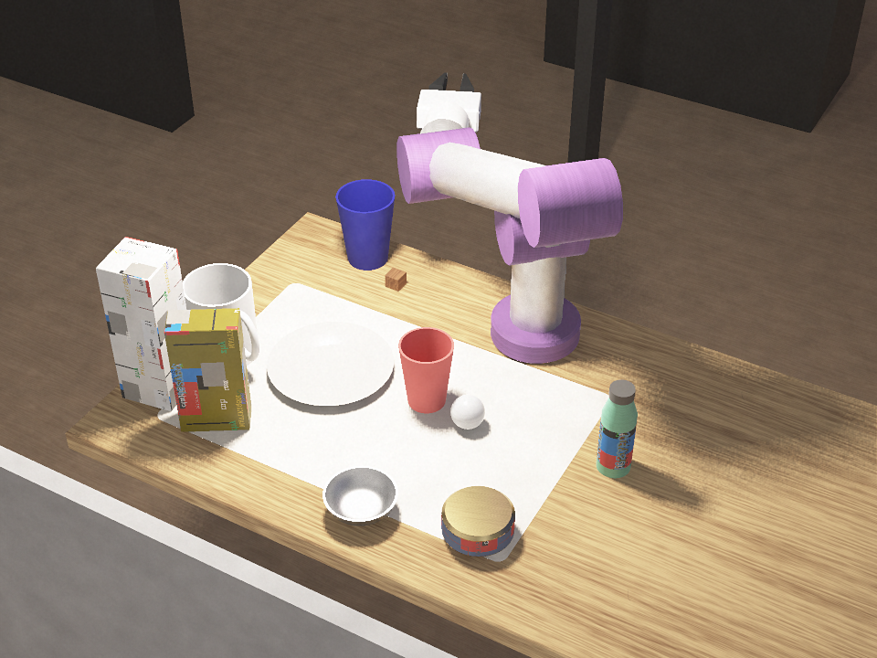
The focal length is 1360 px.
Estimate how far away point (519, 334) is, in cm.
179.6
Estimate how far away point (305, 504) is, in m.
1.613
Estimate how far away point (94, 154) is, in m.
3.542
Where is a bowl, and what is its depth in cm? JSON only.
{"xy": [360, 495], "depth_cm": 161.7}
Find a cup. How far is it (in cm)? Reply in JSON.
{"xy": [426, 367], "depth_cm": 166.8}
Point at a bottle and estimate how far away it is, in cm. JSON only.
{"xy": [618, 430], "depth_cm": 159.3}
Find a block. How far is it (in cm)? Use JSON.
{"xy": [396, 279], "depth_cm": 190.8}
